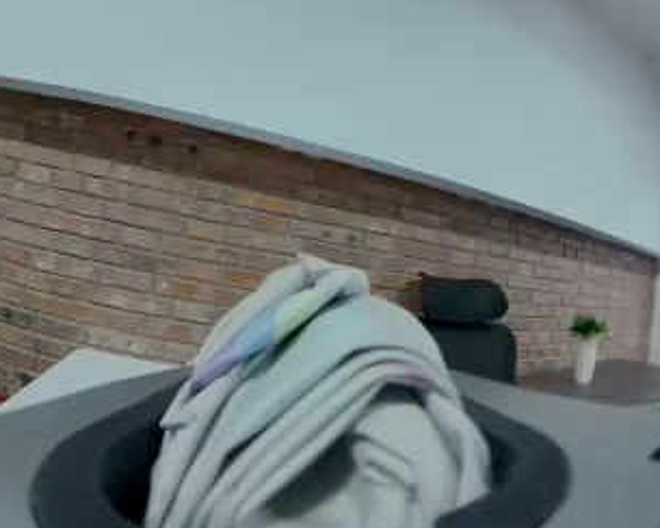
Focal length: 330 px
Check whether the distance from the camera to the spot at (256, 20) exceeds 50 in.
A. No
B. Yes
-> A
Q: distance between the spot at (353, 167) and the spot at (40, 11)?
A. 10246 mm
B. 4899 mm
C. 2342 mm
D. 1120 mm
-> D
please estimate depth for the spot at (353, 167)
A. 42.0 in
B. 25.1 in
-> A
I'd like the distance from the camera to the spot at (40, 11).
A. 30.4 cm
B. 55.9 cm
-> B
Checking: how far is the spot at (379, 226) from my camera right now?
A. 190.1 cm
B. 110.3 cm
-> B
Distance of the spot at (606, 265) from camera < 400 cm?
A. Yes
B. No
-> A
